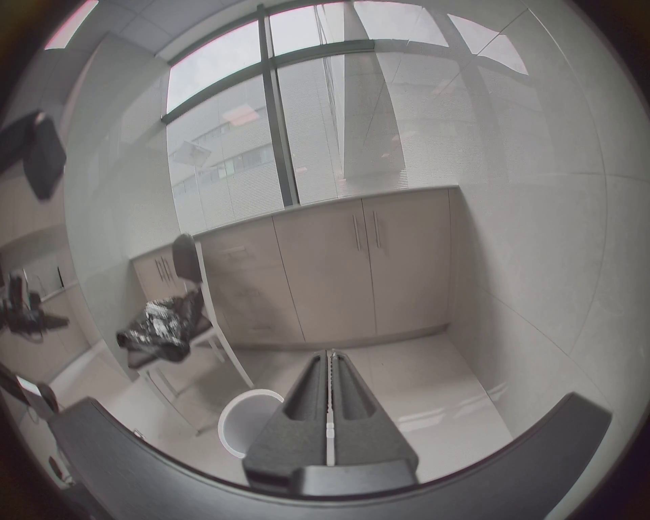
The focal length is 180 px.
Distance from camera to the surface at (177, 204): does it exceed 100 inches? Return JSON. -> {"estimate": false}
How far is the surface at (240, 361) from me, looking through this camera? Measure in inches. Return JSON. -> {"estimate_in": 36.3}
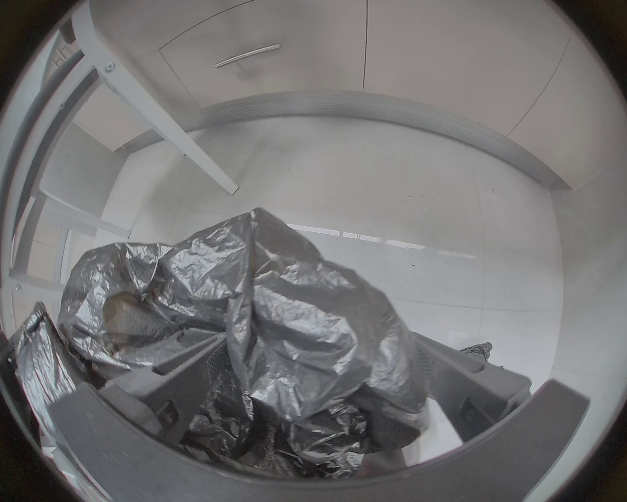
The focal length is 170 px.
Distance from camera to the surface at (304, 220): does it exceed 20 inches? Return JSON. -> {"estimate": false}
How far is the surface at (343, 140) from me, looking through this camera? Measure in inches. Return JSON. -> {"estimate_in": 14.7}
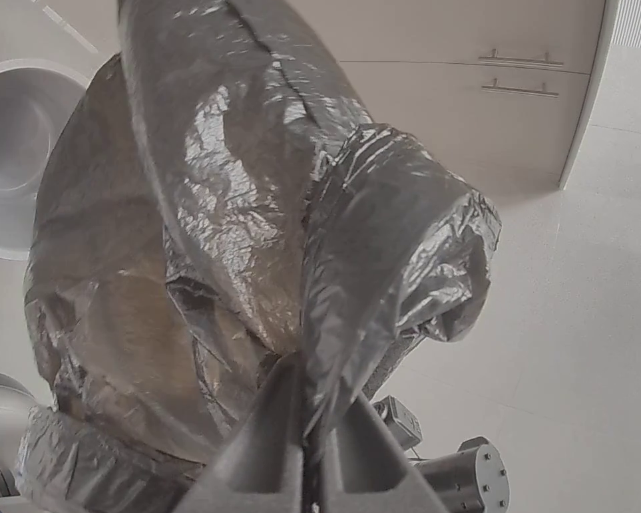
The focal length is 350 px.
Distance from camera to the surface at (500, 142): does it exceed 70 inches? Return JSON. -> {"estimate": false}
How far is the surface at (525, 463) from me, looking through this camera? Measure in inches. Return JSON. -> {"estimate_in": 28.0}
